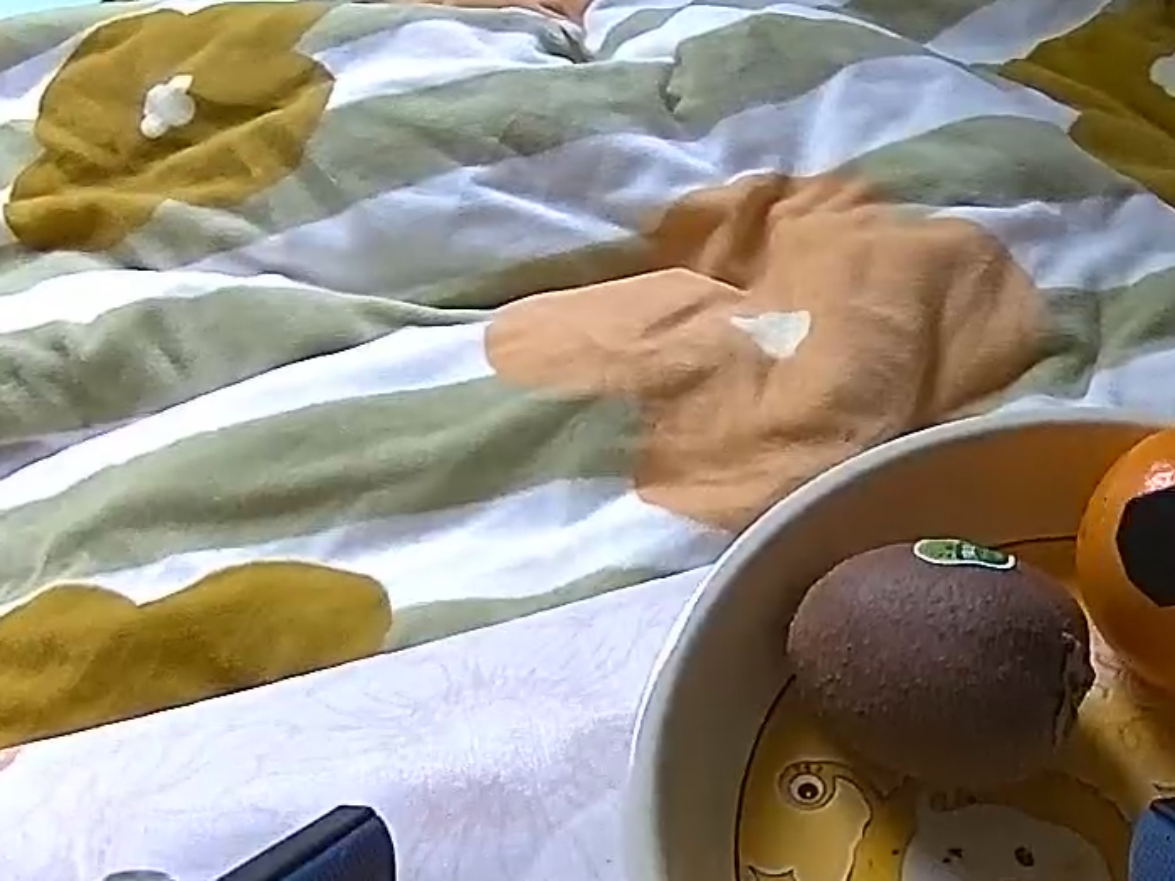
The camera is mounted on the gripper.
Which side, right or left, should the arm veer to avoid clipping the brown kiwi? -> left
In a per-half count of items, which half's total, right or left, does the brown kiwi add to? -> right
